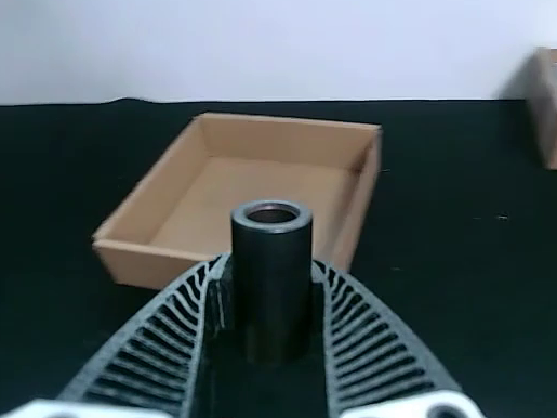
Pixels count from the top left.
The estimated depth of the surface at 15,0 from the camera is 0.480 m.
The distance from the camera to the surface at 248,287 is 0.118 m.
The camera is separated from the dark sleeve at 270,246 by 0.112 m.
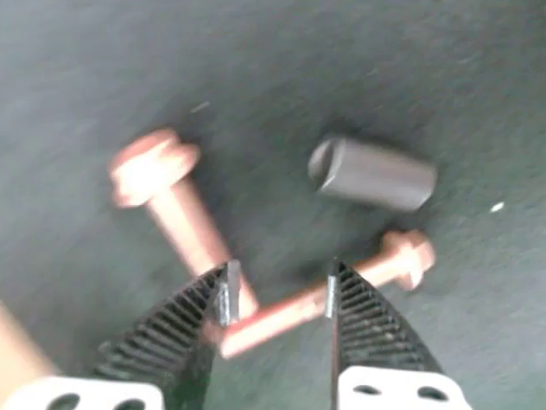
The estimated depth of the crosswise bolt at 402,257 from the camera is 0.151 m.
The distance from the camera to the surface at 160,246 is 0.159 m.
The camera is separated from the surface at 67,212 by 0.150 m.
